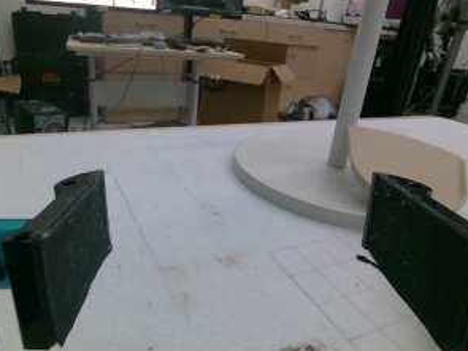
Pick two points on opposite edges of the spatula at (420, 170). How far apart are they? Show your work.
Physical size ≈ 9.3 cm
Opposite edges: (349, 157), (466, 179)
Size in pixels = √((466 − 349)² + (179 − 157)²) = 119 px
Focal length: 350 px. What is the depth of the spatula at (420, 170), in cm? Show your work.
Distance from the camera = focal length × physical size / size in pixels = 350 × 9.3 / 119 = 27.4 cm
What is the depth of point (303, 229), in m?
0.255
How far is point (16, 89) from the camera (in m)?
2.215
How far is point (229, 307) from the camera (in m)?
0.180
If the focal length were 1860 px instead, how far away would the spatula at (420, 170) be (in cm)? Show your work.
Distance from the camera = focal length × physical size / size in pixels = 1860 × 9.3 / 119 = 145.4 cm
